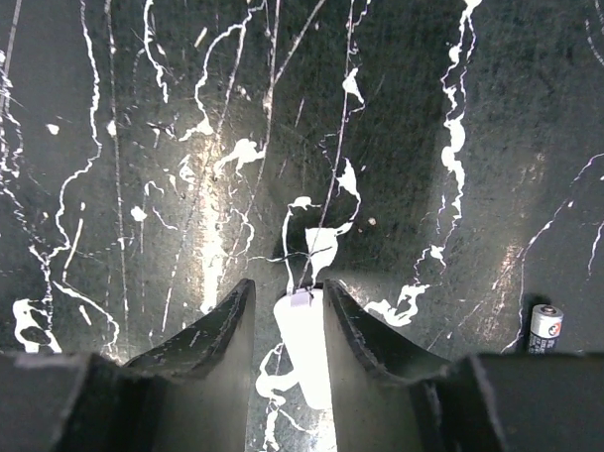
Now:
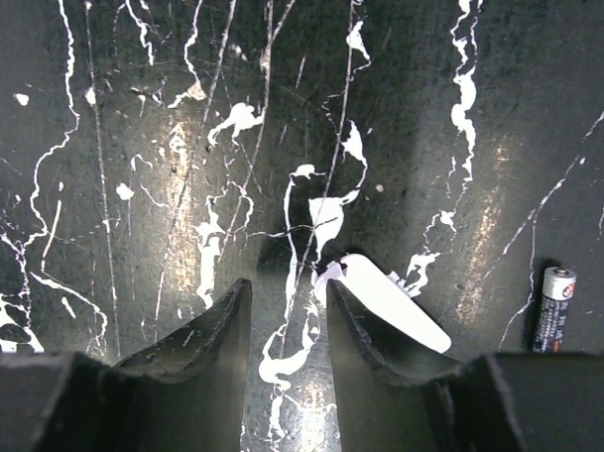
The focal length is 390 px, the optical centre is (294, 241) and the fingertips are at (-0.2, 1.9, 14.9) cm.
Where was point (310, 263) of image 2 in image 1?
[306, 287]
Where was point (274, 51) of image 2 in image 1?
[275, 93]
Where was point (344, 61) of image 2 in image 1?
[340, 104]
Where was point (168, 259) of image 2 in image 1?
[175, 276]
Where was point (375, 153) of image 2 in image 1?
[368, 188]
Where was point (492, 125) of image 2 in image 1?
[481, 167]
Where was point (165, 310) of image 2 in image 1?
[171, 323]
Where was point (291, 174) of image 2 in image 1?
[289, 205]
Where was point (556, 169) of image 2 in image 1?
[545, 210]
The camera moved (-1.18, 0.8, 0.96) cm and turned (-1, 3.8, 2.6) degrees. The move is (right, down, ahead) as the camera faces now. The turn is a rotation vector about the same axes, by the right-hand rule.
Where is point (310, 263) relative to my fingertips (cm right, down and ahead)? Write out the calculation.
Same point in image 1: (306, 287)
Lens distortion: small
With the camera's turn undone = (306, 287) rotated by (1, -3.8, -2.6) degrees = (282, 280)
Shift in x = 282 - 310 = -28 px
Pixels from centre = 282 - 294 = -12 px
Depth = (focal length · move right - pixels from centre · move ahead) / shift = (390 · (-1.18) - (-12) · 0.96) / (-28) = (-460.2 - (-11.52)) / (-28) = -448.68 / (-28) = 16.0 cm
Right of the camera = (x - centre x) · depth / focal length = (310 - 294) · 16.0 / 390 = 0.7 cm
Down from the camera = (y - centre y) · depth / focal length = (263 - 241) · 16.0 / 390 = 0.9 cm
From the fingertips = (right, down, depth) - fingertips = (0.7, 0.9, 16.0) - (-0.2, 1.9, 14.9) = (0.9, -1.0, 1.1) cm
Between the fingers? maybe
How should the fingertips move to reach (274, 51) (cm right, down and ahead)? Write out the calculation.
Same point in image 1: (275, 93)
Lens distortion: small
With the camera's turn undone = (275, 93) rotated by (1, -3.8, -2.6) degrees = (242, 86)
Shift in y = 86 - 51 = 35 px
Pixels from centre = 86 - 241 = -155 px
Depth = (focal length · move down - pixels from centre · move ahead) / shift = (390 · 0.8 - (-155) · 0.96) / 35 = (312 - (-148.8)) / 35 = 460.8 / 35 = 13.2 cm
Right of the camera = (x - centre x) · depth / focal length = (274 - 294) · 13.2 / 390 = -0.7 cm
Down from the camera = (y - centre y) · depth / focal length = (51 - 241) · 13.2 / 390 = -6.4 cm
From the fingertips = (right, down, depth) - fingertips = (-0.7, -6.4, 13.2) - (-0.2, 1.9, 14.9) = (-0.5, -8.3, -1.7) cm
Between the fingers? no
